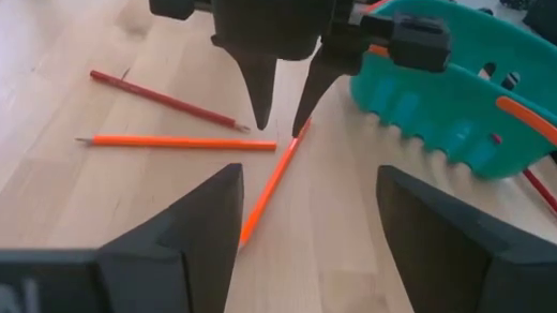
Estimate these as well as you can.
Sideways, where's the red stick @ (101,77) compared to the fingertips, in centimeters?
left 18.9 centimeters
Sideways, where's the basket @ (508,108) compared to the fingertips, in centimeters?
right 17.5 centimeters
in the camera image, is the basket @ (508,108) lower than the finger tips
no
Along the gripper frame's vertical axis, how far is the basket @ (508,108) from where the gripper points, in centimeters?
down 2.5 centimeters
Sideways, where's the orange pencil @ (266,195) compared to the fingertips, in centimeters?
left 1.8 centimeters
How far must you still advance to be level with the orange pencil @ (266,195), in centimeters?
15.5 centimeters
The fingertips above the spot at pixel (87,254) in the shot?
yes
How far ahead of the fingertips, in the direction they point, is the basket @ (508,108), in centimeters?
16.9 centimeters
